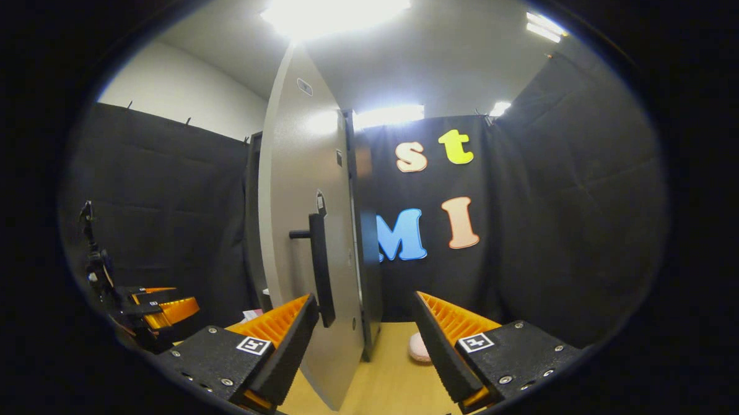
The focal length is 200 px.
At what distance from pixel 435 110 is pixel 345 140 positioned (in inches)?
86.96

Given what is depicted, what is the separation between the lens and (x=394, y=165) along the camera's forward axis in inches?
41.67

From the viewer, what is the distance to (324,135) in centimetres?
32.0

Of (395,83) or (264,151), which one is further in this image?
(395,83)

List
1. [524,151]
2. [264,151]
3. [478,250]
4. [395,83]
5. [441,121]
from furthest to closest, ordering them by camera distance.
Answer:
[395,83]
[441,121]
[478,250]
[524,151]
[264,151]

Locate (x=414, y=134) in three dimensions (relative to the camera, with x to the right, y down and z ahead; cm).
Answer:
(26.6, -48.9, 107.8)

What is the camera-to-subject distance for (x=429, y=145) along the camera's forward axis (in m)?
1.037

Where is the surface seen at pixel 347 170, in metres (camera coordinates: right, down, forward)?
(-0.053, -0.103, 0.475)

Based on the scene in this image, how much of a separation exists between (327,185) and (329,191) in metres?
0.013

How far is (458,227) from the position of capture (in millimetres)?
885

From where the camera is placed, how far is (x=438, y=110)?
211.4 centimetres

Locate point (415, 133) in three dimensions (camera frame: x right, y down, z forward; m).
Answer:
(0.278, -0.498, 1.076)

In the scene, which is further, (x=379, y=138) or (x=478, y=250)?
(x=379, y=138)

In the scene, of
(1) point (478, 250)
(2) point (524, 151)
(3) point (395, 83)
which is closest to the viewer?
(2) point (524, 151)

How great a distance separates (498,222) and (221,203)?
5.165 feet

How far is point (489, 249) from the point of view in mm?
809

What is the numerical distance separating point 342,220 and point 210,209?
3.341 ft

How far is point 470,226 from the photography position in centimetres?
86.7

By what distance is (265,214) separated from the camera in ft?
0.499

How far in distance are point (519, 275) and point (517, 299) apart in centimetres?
12.7

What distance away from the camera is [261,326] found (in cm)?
8.6

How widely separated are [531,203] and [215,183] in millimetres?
1676

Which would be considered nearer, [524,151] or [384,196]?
[524,151]
